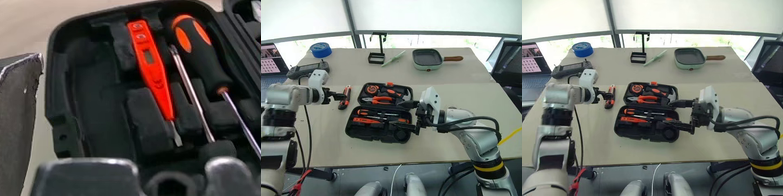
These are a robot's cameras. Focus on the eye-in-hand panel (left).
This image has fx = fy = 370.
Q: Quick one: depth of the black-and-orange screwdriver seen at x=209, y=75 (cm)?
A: 25.9
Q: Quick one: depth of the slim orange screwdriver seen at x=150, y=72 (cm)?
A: 26.5
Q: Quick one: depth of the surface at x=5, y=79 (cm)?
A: 7.5
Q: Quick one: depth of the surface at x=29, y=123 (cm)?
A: 9.1
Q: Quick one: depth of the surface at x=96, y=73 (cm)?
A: 28.8
